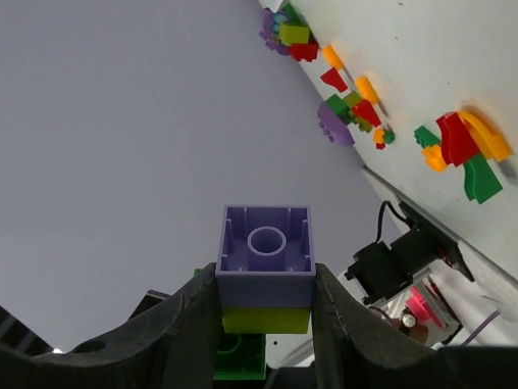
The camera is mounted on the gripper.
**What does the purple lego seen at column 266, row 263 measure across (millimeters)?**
32 mm

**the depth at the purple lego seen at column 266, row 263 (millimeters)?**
136 mm

